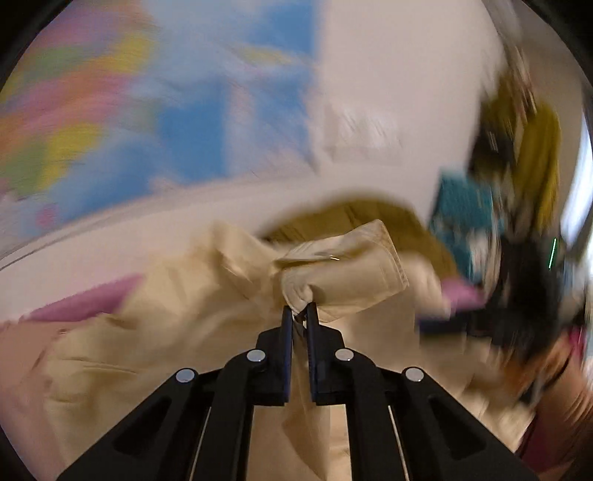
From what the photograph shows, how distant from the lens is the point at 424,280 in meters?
0.286

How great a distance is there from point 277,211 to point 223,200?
9.8cm

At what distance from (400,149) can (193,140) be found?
0.459 meters

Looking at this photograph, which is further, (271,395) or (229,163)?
(229,163)

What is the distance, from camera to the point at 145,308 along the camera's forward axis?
237 mm

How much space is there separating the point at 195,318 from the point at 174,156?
0.207 meters

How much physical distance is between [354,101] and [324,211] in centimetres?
21.5

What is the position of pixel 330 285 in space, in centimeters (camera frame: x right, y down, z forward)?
(1.9, 1.9, 12.5)

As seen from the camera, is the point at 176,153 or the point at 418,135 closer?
the point at 176,153

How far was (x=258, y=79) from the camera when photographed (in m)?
0.237

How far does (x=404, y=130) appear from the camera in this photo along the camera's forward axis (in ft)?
1.454

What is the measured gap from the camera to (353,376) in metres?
0.064

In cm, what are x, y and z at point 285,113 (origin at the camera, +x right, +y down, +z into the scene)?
(-1.6, -20.4, 28.8)

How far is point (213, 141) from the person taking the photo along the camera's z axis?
257 mm

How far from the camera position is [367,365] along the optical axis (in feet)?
0.226

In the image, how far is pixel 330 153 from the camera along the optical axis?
0.374m

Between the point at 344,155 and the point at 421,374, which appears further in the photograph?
the point at 344,155
